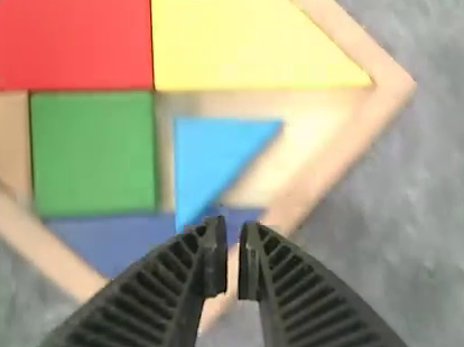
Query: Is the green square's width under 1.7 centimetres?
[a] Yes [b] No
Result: b
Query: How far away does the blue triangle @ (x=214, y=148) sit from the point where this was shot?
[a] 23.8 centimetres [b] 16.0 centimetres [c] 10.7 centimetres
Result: b
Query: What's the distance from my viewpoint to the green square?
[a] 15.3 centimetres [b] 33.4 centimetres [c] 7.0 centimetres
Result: a
